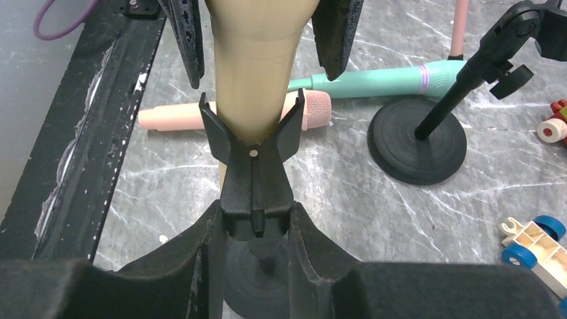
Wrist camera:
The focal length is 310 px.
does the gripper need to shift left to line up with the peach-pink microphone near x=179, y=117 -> Yep
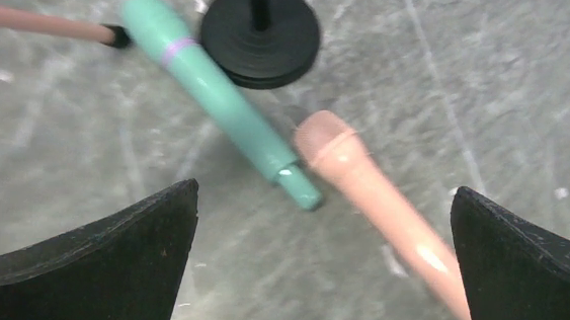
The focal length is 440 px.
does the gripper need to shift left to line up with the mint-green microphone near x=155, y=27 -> Yep
